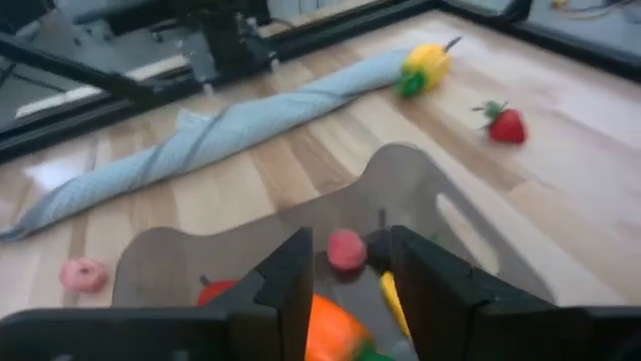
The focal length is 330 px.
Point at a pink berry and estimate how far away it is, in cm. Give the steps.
Location: (346, 249)
Edge pixels: (347, 230), (347, 270)
Size in the image = 270 − 230 = 40 px
Actual size ≈ 2.9 cm
Distance from the camera = focal length × actual size ÷ size in the image = 330 × 2.9 ÷ 40 = 23.9 cm
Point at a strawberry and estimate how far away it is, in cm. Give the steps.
Location: (506, 126)
Edge pixels: (491, 101), (514, 142)
Size in the image = √((514 − 491)² + (142 − 101)²) = 47 px
Actual size ≈ 4.5 cm
Distance from the camera = focal length × actual size ÷ size in the image = 330 × 4.5 ÷ 47 = 31.6 cm
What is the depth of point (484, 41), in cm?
45.9
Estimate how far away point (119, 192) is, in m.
0.341
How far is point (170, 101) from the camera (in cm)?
47.3
